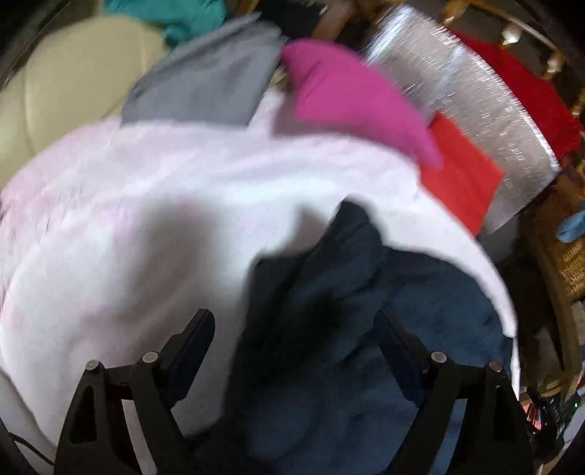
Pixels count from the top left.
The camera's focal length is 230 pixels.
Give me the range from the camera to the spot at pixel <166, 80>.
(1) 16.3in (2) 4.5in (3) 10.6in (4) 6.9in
(3) 10.6in
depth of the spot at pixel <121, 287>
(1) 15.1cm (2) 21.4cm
(1) 15.1cm
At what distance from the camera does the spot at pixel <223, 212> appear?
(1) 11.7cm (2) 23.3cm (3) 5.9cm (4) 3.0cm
(2) 23.3cm
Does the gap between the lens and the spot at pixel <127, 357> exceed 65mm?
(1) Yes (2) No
(1) Yes
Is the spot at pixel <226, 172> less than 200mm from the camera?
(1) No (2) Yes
(1) No
